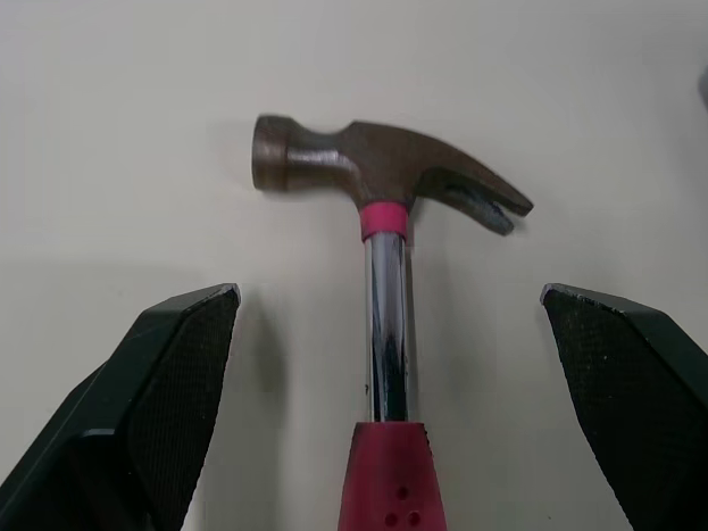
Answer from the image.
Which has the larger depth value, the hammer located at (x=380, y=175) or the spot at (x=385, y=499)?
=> the hammer located at (x=380, y=175)
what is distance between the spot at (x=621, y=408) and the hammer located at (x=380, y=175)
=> 69 millimetres
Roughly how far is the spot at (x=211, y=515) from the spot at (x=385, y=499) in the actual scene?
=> 36 millimetres
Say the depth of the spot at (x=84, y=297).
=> 107 millimetres
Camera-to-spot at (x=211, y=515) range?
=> 91 millimetres
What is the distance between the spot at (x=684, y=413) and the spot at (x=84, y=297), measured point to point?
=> 120 millimetres
